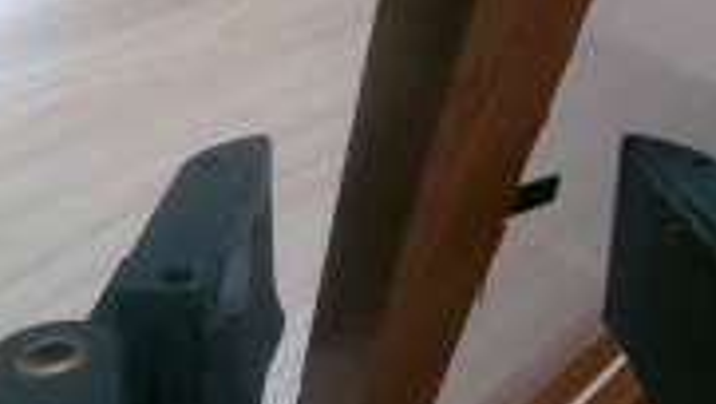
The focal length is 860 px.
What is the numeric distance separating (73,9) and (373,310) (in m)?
0.254

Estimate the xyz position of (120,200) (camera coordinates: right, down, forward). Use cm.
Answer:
(-7.1, -0.1, 25.8)

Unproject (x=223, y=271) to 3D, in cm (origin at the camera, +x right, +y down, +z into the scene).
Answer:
(-1.2, 0.6, 7.9)

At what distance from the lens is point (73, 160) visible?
0.262 m

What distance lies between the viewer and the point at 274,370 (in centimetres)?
23.7

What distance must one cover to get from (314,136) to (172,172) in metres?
0.053

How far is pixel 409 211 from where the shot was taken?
7.6 cm

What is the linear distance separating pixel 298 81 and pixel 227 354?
9.47 inches

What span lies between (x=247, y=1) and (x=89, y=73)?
7.6cm

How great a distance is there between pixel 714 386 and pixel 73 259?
19.8 centimetres

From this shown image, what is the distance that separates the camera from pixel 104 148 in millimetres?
268

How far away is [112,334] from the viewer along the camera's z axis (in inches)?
2.83

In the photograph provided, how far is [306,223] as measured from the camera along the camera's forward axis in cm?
27.3

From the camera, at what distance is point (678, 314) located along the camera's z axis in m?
0.083

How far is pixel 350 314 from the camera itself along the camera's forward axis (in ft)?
0.287

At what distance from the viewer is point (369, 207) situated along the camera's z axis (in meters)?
0.079

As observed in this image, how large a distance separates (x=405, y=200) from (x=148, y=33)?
0.824ft

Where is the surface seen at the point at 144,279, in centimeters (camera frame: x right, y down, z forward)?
(-1.9, 0.7, 7.5)
